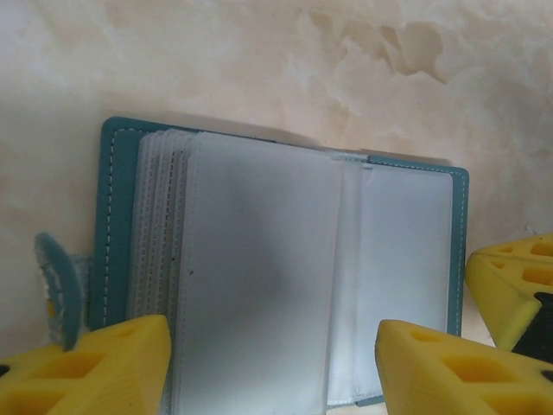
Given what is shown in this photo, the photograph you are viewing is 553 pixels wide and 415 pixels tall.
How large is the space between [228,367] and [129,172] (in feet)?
0.22

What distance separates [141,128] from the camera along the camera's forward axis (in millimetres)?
104

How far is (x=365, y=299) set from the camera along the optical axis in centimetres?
13.4

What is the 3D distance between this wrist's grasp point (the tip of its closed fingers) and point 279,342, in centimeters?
2.0

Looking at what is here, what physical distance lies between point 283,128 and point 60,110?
0.07 m

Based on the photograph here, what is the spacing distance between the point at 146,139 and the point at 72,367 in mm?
62

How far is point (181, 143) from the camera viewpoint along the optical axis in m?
0.10

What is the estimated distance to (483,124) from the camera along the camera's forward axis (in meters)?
0.18

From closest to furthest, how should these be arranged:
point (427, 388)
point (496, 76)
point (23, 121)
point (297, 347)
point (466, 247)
point (427, 388), point (23, 121), point (297, 347), point (466, 247), point (496, 76)

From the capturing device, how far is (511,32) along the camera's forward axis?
191 millimetres

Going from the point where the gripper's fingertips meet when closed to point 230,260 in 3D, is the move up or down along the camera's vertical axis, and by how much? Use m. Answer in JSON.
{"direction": "up", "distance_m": 0.019}

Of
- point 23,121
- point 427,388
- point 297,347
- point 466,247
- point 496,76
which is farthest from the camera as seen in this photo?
point 496,76

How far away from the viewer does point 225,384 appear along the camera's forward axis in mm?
104

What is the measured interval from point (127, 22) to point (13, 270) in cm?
8.1

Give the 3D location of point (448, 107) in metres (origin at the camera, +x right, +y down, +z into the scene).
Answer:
(0.089, -0.051, 0.168)

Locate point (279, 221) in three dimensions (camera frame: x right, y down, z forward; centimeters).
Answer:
(0.3, 0.4, 11.0)

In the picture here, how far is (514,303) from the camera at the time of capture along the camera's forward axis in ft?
0.42

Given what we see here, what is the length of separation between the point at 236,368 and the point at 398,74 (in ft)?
0.46

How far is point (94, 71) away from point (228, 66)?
4.3cm

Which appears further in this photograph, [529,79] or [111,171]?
[529,79]

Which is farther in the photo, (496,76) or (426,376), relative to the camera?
(496,76)

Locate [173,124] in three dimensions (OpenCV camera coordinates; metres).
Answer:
(-0.032, -0.028, 0.112)

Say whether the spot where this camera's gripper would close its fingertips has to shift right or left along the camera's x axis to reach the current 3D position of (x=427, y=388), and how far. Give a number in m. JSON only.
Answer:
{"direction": "right", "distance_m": 0.030}

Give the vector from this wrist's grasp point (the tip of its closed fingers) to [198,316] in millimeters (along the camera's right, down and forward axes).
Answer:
(-22, -3, 6)

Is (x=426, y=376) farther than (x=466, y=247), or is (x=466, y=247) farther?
(x=466, y=247)

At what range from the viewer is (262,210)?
10.7 cm

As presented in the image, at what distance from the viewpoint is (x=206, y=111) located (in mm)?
116
